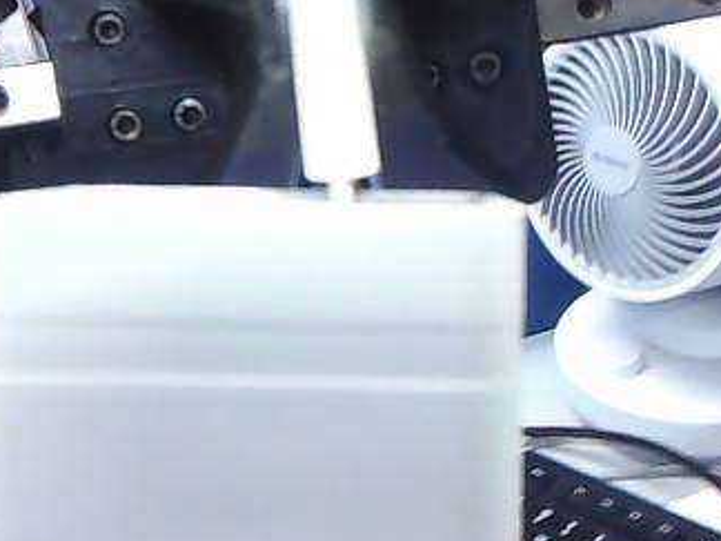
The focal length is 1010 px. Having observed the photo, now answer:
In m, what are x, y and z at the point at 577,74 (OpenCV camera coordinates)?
(0.143, -0.129, 0.660)

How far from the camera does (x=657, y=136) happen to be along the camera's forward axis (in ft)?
2.088

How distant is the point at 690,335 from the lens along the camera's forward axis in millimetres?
735

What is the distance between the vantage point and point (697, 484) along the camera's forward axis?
27.39 inches

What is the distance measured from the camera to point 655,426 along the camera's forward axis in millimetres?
725

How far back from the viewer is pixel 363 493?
83mm

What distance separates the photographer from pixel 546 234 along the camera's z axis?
2.385ft

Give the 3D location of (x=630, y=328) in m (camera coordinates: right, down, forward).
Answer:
(0.205, 0.043, 0.778)

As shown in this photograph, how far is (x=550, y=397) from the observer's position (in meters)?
0.806

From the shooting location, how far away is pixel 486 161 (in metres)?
0.168

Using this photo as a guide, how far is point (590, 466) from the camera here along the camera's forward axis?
729 mm
